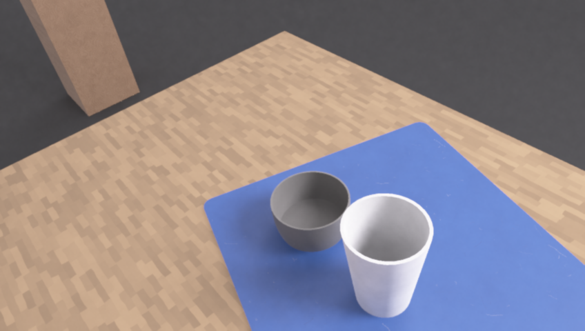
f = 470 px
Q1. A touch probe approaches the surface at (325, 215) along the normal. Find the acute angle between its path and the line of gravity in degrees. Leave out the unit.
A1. 0

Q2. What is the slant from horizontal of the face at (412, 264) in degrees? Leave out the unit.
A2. 84

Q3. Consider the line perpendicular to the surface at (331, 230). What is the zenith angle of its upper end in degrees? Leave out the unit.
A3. 89

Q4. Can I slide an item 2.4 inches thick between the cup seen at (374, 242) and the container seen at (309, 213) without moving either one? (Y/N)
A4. N

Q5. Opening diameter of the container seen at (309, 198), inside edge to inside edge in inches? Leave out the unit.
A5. 3.6

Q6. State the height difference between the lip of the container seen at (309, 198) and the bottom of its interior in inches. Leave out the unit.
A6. 1.7

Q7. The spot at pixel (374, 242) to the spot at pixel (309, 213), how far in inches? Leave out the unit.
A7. 4.8

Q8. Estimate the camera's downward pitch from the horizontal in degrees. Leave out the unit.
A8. 42

